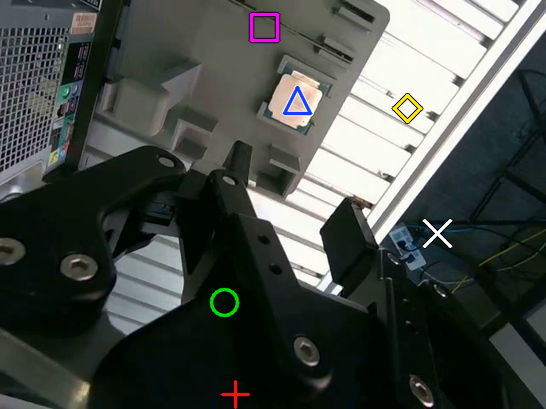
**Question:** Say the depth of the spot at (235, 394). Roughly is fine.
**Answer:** The depth is 6 centimetres.

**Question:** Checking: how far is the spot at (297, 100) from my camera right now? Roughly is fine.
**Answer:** The spot at (297, 100) sits about 32 centimetres away.

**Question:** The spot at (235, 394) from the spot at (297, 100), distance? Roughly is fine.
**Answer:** approx 30 centimetres

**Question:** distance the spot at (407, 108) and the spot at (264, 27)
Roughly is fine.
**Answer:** The distance is about 17 centimetres.

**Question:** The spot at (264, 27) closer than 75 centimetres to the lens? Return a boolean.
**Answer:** True

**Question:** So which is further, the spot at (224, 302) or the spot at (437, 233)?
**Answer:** My answer is the spot at (437, 233).

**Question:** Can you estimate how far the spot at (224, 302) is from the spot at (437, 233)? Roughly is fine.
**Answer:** Approximately 145 centimetres.

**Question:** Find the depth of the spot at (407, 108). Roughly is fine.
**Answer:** Around 35 centimetres.

